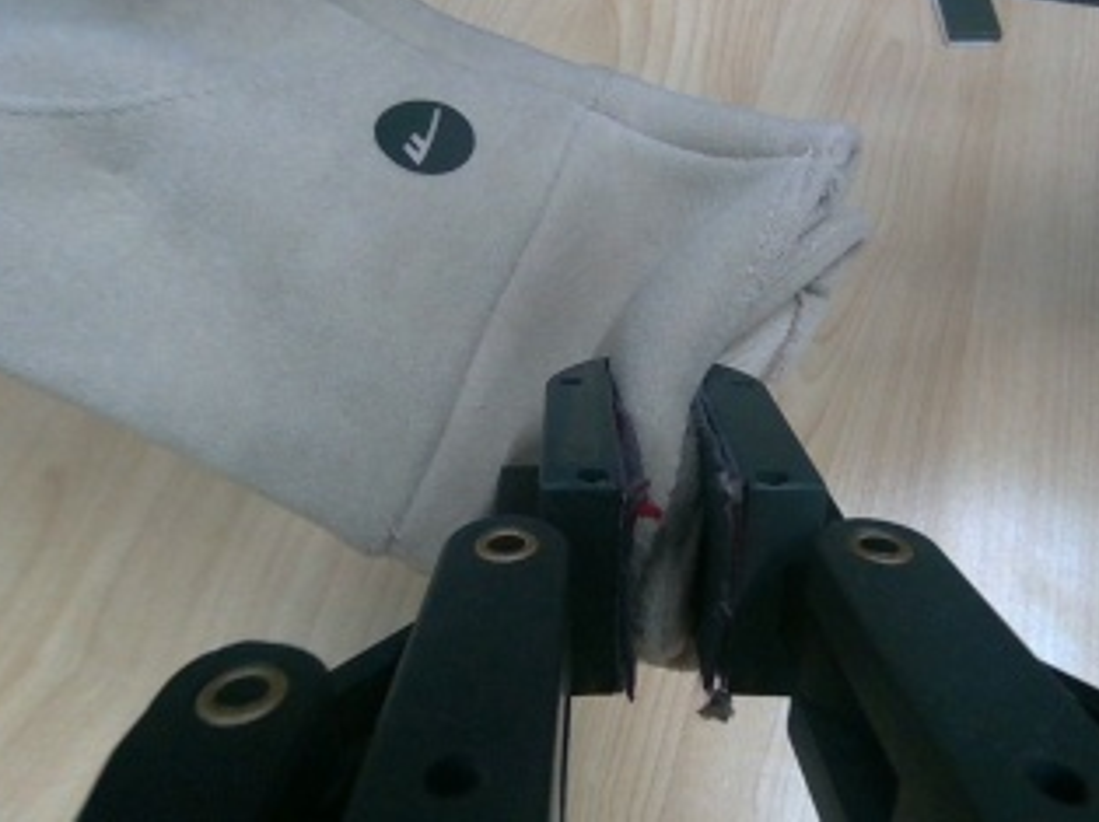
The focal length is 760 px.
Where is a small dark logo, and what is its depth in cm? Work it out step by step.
Location: (425, 134)
Edge pixels: (376, 138), (474, 138)
Apparent span = 474 − 376 = 98 px
Actual span ≈ 2.2 cm
Depth = focal length × actual span / apparent span = 760 × 2.2 / 98 = 17.1 cm
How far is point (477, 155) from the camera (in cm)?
16.7
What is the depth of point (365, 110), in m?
0.17
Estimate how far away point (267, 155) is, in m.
0.17
